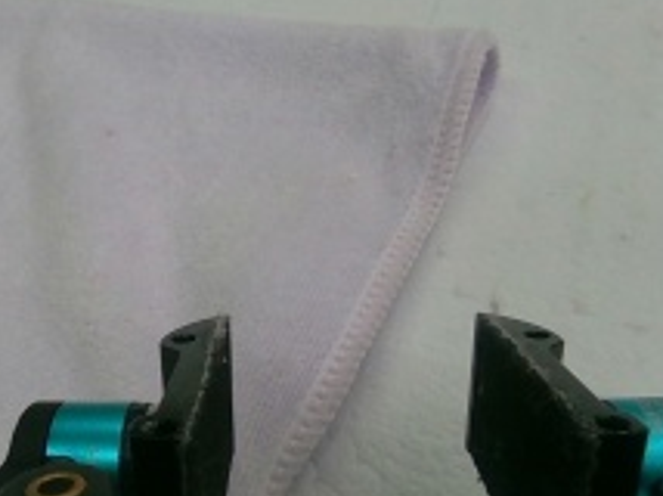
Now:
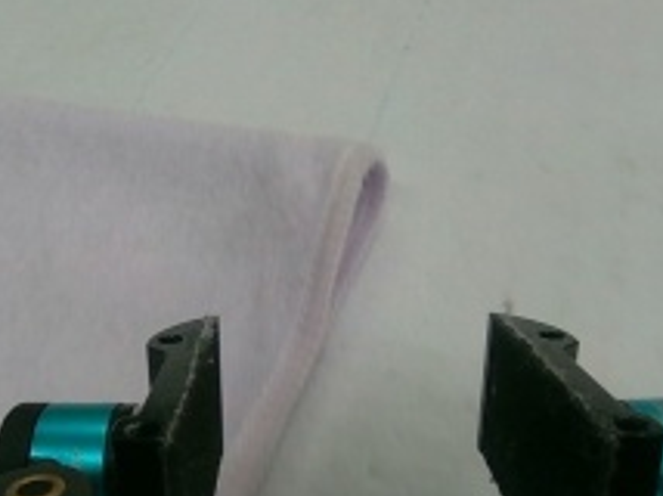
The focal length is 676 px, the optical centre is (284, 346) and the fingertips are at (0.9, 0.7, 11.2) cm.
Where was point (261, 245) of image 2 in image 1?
[391, 117]
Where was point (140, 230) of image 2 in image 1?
[274, 114]
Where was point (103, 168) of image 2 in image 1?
[237, 63]
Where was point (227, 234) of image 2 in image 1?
[358, 109]
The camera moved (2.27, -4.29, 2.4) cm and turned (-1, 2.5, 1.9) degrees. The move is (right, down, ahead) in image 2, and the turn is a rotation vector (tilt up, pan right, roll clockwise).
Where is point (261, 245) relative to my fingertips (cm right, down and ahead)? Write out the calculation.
Match in image 1: (391, 117)
Lens distortion: small
Without the rotation = (391, 117) rotated by (1, -2.5, -1.9) degrees = (354, 102)
Disparity in y = 102 − 245 = -143 px
Pixels from centre = 102 − 346 = -244 px
Depth = (focal length × move down − pixels from centre × move ahead) / disparity = (676 × (-4.29) − (-244) × 2.4) / (-143) = (-2900.04 − (-585.6)) / (-143) = -2314.44 / (-143) = 16.2 cm
Right of the camera = (x − centre x) × depth / focal length = (261 − 284) × 16.2 / 676 = -0.6 cm
Down from the camera = (y − centre y) × depth / focal length = (245 − 346) × 16.2 / 676 = -2.4 cm
From the fingertips = (right, down, depth) − fingertips = (-0.6, -2.4, 16.2) − (0.9, 0.7, 11.2) = (-1.5, -3.1, 5.0) cm
Would closing now pinch that exact spot? no
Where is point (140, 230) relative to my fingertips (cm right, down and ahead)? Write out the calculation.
Match in image 1: (274, 114)
Lens distortion: small
Without the rotation = (274, 114) rotated by (1, -2.5, -1.9) degrees = (236, 101)
Disparity in y = 101 − 230 = -129 px
Pixels from centre = 101 − 346 = -245 px
Depth = (focal length × move down − pixels from centre × move ahead) / disparity = (676 × (-4.29) − (-245) × 2.4) / (-129) = (-2900.04 − (-588)) / (-129) = -2312.04 / (-129) = 17.9 cm
Right of the camera = (x − centre x) × depth / focal length = (140 − 284) × 17.9 / 676 = -3.8 cm
Down from the camera = (y − centre y) × depth / focal length = (230 − 346) × 17.9 / 676 = -3.1 cm
From the fingertips = (right, down, depth) − fingertips = (-3.8, -3.1, 17.9) − (0.9, 0.7, 11.2) = (-4.7, -3.8, 6.7) cm
Would closing now pinch that exact spot? no
